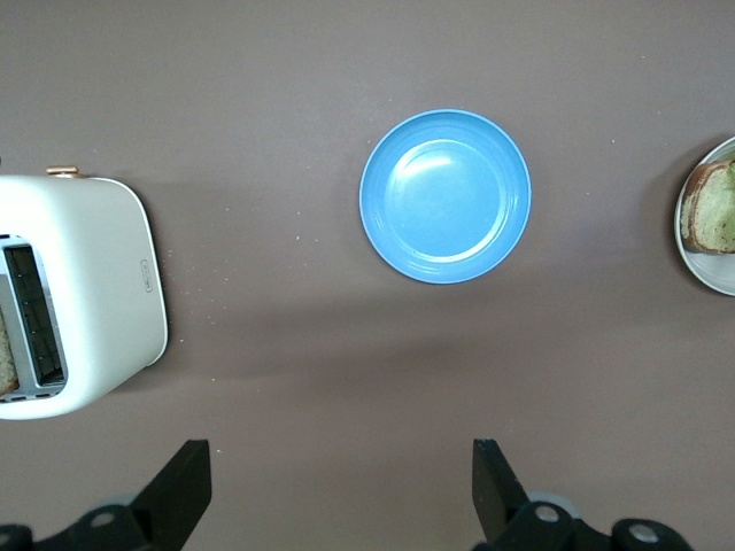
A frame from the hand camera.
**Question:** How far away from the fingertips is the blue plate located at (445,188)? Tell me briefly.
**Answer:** Around 41.1 cm, I'd say.

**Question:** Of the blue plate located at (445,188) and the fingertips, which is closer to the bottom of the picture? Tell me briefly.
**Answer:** The fingertips are closer to the bottom edge than the blue plate located at (445,188).

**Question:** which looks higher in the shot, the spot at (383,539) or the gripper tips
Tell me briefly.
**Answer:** In the shot, the gripper tips appear higher than the spot at (383,539).

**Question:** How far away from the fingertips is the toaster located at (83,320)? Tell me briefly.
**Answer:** Around 33.9 cm, I'd say.

